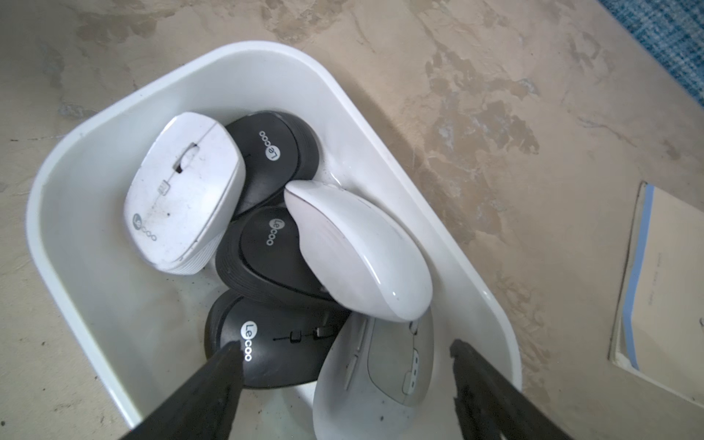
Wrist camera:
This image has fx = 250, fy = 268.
[INFO] distance from camera to point (411, 318): 12.7 cm
[INFO] point (103, 154) or point (406, 36) nearer camera: point (103, 154)
[INFO] depth at point (213, 62): 13.9 cm
[INFO] nearest pick (point (457, 73), point (237, 256)): point (237, 256)
[INFO] camera range to point (576, 322): 21.1 cm
[INFO] 3D dist point (457, 73) to point (237, 256): 24.6 cm
